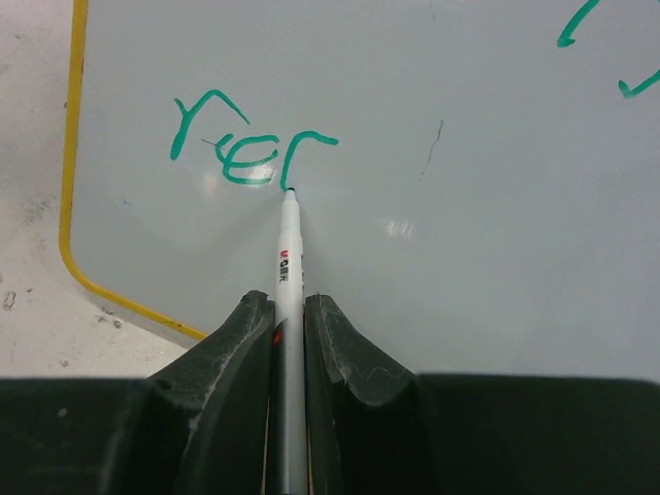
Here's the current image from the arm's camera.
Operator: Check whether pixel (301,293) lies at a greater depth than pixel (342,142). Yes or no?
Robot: No.
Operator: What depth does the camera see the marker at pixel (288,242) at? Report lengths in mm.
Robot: About 162 mm.
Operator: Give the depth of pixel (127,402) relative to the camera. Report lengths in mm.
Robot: About 30 mm.
